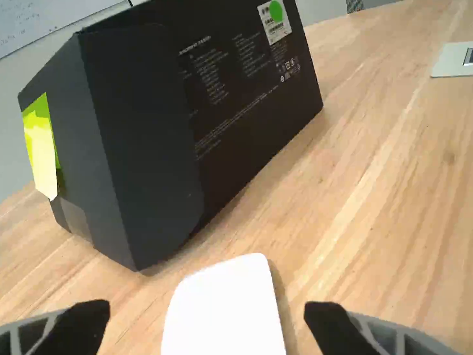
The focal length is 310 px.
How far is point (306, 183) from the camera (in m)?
0.233
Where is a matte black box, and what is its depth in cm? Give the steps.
Location: (167, 130)
Edge pixels: (136, 5), (215, 213)
Span in the image = √((215 − 136)² + (213 − 5)²) = 222 px
Physical span ≈ 15.2 cm
Depth = focal length × physical span / span in the image = 310 × 15.2 / 222 = 21.2 cm
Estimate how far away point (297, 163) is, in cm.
26.1
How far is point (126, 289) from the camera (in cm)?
22.5
